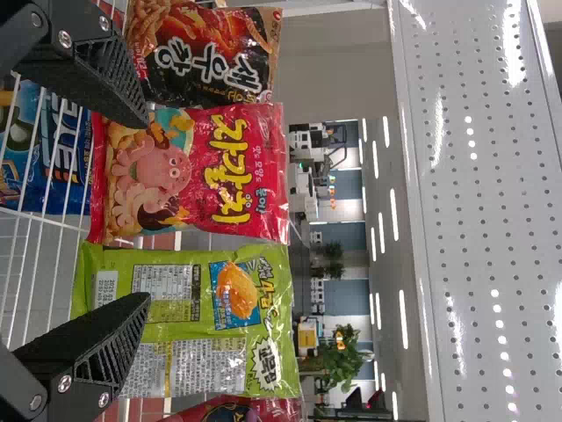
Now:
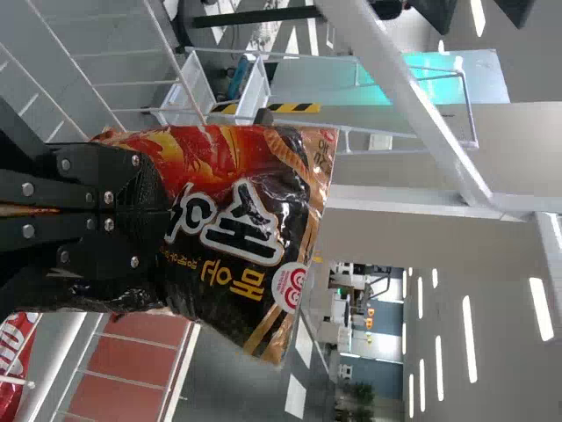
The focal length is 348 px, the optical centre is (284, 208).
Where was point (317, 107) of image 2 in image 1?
out of view
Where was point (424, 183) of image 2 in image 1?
[363, 36]
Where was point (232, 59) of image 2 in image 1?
out of view
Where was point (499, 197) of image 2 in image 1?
out of view
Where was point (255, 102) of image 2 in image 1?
out of view
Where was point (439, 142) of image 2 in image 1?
out of view
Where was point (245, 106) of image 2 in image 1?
out of view
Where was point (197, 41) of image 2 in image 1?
out of view
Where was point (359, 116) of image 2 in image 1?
out of view
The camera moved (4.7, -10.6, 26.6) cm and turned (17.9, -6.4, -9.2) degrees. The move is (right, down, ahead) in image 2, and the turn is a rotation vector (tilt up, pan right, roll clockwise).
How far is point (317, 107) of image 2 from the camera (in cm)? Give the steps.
In image 1: out of view, so can't triangulate
Estimated depth ~ 216.7 cm
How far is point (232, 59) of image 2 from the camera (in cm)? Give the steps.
In image 1: out of view, so can't triangulate
Estimated depth ~ 271.2 cm
